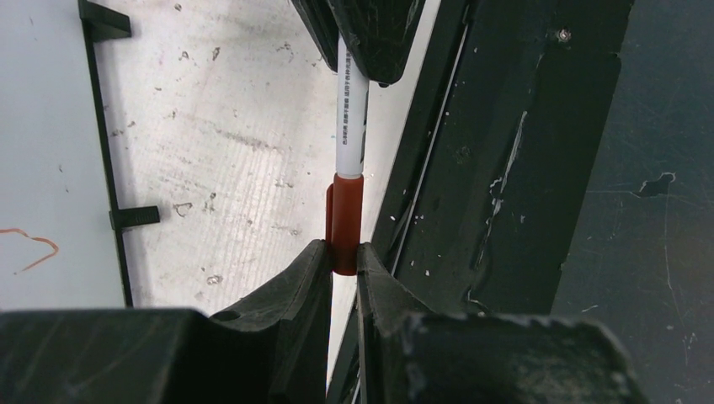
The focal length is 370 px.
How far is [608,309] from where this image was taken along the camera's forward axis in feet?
1.00

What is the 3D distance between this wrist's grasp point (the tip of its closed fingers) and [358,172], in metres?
0.04

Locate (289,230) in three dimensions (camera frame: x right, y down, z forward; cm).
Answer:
(-5.1, 1.8, 28.4)

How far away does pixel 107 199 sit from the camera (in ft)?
0.81

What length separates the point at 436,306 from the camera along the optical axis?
0.29 meters

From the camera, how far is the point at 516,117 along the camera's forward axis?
29.6 centimetres

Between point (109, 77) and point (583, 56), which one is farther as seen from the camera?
point (583, 56)

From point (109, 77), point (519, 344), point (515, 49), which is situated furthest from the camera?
point (515, 49)

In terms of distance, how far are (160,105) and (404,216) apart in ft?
0.68

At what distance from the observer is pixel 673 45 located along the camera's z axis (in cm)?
30.6

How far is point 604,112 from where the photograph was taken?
0.30 meters

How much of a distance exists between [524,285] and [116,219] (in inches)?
12.24

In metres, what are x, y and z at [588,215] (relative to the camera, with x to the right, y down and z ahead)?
(0.194, 0.007, 0.301)

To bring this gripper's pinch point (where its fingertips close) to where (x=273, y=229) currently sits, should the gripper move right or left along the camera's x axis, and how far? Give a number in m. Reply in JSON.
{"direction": "left", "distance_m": 0.058}

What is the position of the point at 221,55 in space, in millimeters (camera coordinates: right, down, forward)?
(-103, -117, 279)

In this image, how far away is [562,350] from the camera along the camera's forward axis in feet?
0.10

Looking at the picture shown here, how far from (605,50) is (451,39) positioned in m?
0.13

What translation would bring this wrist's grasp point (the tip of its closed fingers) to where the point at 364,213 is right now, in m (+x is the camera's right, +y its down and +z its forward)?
(0.013, -0.012, 0.141)

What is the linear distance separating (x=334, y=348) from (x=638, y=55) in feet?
1.15

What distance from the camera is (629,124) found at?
30.4cm

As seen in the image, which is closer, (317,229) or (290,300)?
(290,300)

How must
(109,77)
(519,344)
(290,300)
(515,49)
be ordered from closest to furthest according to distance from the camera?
1. (519,344)
2. (290,300)
3. (109,77)
4. (515,49)

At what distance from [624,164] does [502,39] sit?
147 mm

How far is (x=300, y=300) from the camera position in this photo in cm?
8.4

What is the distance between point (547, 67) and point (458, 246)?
165 mm

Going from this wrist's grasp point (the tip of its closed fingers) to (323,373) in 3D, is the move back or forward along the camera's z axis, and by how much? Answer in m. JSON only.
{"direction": "back", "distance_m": 0.028}

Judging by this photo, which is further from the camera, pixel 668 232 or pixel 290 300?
pixel 668 232
